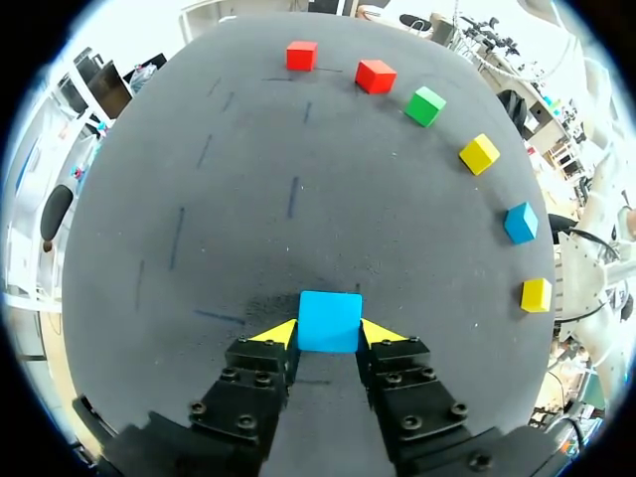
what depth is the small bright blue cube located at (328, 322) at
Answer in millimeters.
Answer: I'd estimate 95mm.
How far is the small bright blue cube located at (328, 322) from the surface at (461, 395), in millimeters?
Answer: About 154mm, straight-line.
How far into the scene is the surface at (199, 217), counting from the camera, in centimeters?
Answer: It's 13.1cm away.
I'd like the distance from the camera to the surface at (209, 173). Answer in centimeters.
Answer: The depth is 14.0cm.
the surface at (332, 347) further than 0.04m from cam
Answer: Yes
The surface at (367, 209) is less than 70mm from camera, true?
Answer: No
